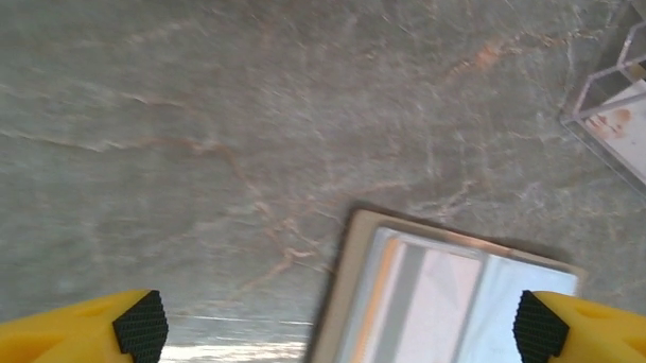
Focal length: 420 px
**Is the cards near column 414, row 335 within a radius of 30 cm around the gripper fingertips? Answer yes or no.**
yes

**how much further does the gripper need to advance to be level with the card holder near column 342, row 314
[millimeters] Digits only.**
84

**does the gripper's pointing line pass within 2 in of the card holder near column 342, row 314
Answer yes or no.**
no

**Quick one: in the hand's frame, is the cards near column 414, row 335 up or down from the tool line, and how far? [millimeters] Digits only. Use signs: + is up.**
-109

